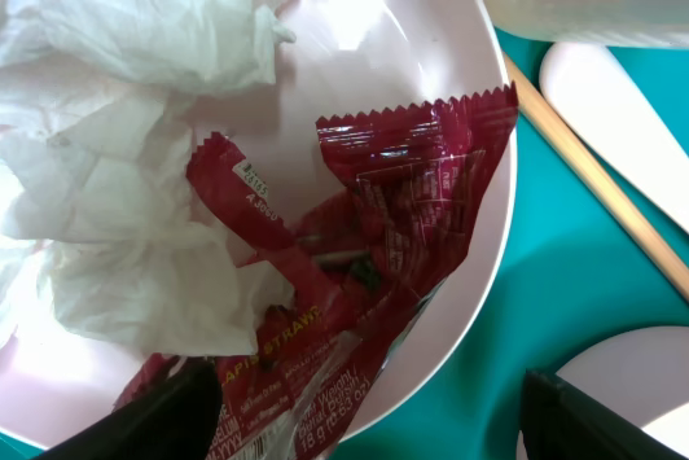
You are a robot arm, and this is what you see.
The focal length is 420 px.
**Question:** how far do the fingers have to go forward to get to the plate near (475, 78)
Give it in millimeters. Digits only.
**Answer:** 43

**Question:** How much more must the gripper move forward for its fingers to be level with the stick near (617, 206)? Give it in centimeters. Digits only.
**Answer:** 5.5

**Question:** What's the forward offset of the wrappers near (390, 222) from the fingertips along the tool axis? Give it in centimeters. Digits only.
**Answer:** 2.2

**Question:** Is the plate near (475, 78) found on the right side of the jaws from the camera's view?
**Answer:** Yes.

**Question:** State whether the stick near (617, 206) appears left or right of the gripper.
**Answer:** right

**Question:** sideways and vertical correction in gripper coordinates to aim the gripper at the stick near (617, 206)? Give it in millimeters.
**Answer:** right by 80 and up by 21

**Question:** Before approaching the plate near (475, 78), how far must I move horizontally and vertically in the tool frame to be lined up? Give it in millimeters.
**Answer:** right by 27 and up by 61

